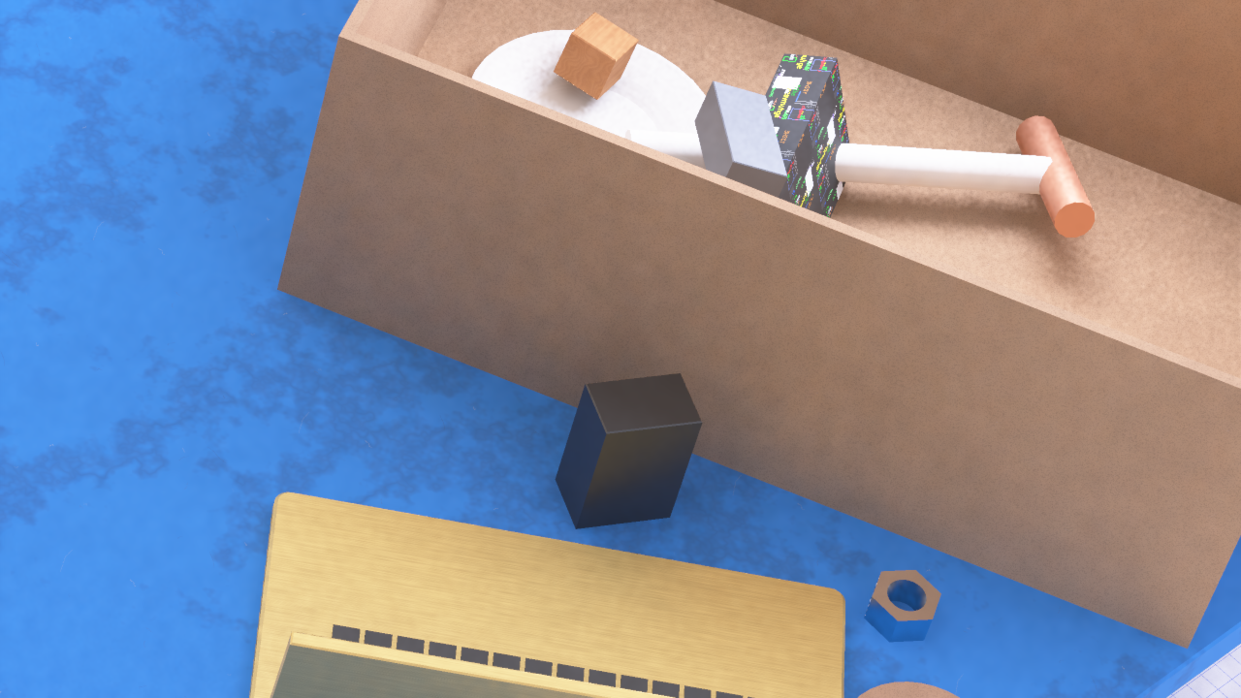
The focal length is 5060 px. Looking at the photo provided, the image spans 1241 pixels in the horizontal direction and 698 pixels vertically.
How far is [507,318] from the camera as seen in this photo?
3077mm

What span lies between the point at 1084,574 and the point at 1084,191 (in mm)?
310

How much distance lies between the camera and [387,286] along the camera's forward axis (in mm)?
3091

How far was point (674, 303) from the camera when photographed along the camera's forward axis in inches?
119.09

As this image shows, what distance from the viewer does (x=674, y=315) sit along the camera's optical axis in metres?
3.031

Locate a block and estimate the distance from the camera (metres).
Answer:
(740, 139), 3.120 metres

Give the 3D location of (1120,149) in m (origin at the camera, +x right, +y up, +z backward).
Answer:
(0.332, 0.132, -3.359)

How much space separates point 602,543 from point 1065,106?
516 millimetres

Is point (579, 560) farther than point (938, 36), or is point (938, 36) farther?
point (938, 36)

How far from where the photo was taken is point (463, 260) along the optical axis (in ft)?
10.025

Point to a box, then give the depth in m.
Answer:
[627,450], 2.998 m

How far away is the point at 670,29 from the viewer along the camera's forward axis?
335.4 centimetres

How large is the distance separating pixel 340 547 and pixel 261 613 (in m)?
0.072

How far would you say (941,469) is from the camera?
3.047 metres

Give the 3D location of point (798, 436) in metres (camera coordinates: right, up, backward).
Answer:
(0.108, -0.053, -3.067)

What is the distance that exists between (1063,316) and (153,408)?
1.798 ft

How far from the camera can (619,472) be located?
3012 millimetres

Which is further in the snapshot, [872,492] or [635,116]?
[635,116]
